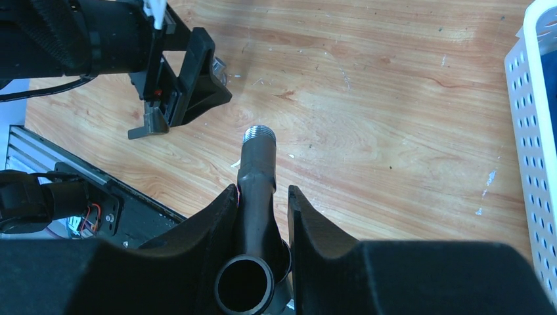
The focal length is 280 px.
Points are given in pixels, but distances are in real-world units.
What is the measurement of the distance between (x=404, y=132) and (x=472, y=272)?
267mm

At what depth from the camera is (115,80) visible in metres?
0.467

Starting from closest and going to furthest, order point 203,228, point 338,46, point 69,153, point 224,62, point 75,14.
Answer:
point 203,228
point 75,14
point 338,46
point 224,62
point 69,153

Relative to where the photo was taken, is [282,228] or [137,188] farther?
[137,188]

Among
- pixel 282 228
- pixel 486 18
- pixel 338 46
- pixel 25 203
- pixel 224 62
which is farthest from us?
pixel 25 203

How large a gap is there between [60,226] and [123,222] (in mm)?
195

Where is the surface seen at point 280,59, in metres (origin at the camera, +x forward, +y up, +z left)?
(0.332, 0.114, -0.005)

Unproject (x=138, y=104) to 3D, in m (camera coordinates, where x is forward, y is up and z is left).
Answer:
(0.445, 0.082, 0.218)

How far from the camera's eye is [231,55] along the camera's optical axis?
0.362m

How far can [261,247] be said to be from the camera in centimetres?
10.7

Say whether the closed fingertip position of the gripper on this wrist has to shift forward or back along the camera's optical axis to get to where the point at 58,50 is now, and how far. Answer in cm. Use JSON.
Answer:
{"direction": "forward", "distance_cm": 4.2}

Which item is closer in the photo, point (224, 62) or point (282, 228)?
point (282, 228)

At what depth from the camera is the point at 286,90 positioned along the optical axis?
0.331 metres

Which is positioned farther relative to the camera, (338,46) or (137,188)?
(137,188)

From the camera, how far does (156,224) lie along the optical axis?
0.437m

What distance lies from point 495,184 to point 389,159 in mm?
90

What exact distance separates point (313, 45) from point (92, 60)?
0.214 metres

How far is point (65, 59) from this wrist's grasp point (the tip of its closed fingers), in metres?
0.176

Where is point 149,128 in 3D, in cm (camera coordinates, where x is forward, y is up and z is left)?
(39.9, 3.8, 17.9)

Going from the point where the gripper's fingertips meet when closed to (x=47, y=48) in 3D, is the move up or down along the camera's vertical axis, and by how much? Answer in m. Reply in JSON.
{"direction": "up", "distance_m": 0.092}

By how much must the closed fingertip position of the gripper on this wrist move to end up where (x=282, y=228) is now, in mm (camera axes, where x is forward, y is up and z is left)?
(191, -67, -13)

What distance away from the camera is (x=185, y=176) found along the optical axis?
0.406 m

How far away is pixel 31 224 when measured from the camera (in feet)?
1.349

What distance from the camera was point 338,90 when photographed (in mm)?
304

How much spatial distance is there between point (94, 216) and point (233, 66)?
37.0 centimetres

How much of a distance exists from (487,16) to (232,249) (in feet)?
0.948

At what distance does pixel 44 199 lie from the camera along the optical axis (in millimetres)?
433
